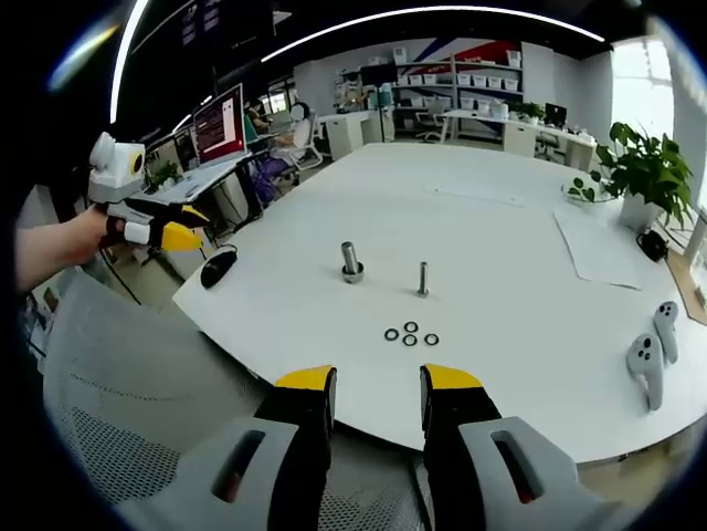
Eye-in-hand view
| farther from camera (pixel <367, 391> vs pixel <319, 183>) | Pixel <319, 183>. |
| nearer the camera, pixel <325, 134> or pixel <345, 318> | Pixel <345, 318>. |
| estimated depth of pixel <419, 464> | 7 inches. |
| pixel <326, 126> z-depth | 134 inches. |
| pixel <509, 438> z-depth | 2 inches. |
